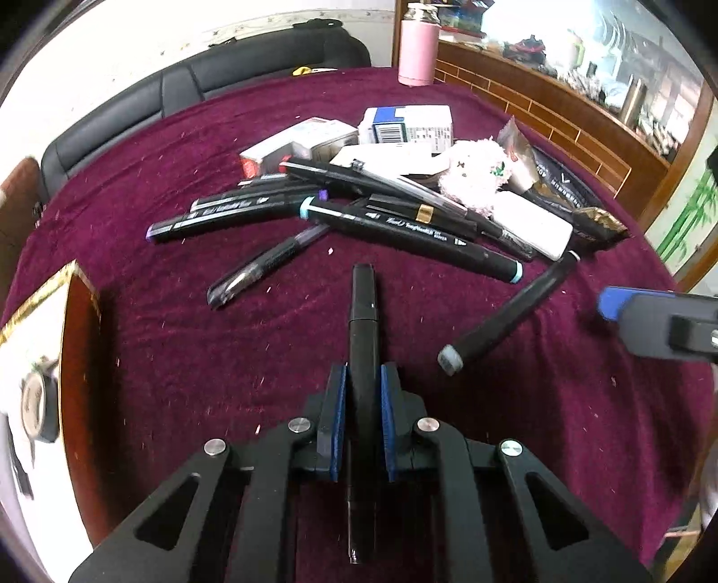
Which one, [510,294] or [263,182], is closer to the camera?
[510,294]

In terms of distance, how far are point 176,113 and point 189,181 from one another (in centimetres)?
34.4

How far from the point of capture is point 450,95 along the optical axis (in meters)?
0.35

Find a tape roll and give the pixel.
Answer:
(38,404)

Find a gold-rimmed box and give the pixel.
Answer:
[81, 323]

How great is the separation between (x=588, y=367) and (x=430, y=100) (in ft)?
1.38

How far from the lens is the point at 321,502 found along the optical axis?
96 millimetres

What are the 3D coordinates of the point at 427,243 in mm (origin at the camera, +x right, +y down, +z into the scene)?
(40, -35, 156)

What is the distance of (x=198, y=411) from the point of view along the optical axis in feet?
0.37

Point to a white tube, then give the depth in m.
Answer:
[534,222], 0.150 m

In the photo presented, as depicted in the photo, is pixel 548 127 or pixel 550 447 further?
pixel 548 127

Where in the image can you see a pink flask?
[418,45]

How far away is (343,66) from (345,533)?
1539 mm

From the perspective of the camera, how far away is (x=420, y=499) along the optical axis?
9.6 centimetres

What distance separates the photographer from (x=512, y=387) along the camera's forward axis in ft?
0.40

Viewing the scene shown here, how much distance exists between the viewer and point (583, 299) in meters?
0.15

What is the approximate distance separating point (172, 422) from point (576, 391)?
226 millimetres

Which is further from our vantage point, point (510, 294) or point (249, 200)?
point (249, 200)

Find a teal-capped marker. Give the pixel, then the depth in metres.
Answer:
(404,229), 0.157 metres

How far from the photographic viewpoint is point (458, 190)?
16.5cm

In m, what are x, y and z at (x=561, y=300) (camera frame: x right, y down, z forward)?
(0.139, -0.002, 0.152)

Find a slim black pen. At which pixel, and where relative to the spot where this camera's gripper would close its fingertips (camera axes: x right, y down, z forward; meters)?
(364, 305), offset (0.002, -0.034, 0.005)

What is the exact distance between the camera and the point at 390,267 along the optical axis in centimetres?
16.1
